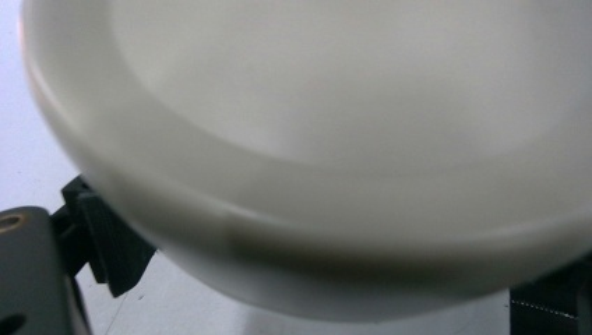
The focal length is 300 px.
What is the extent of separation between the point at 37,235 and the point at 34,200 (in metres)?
0.17

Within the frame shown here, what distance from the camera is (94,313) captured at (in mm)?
160

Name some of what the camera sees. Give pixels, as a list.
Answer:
- dish (335, 140)

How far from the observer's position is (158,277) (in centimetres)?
16.8

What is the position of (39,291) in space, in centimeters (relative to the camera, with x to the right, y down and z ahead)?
(-4.2, 2.0, 4.9)

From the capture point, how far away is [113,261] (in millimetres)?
69

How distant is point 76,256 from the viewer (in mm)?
67

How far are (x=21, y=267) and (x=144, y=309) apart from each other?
0.13 m

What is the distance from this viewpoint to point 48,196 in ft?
0.62

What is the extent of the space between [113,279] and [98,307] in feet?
0.40

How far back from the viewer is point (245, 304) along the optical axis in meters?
0.16

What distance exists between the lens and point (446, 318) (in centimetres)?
15.6

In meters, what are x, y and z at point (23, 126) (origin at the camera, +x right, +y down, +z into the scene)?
(-0.194, -0.029, 0.214)

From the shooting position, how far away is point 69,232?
6.7 centimetres

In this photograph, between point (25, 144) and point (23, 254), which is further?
point (25, 144)
